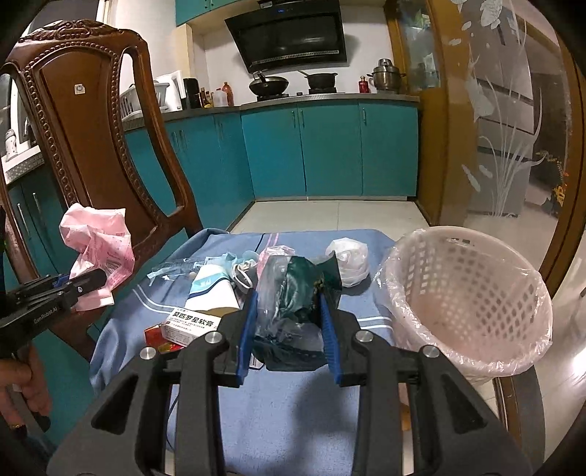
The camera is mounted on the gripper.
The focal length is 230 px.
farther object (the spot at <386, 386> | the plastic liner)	plastic liner
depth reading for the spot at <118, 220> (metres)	0.194
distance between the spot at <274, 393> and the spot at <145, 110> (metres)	0.554
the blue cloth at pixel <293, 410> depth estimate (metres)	0.177
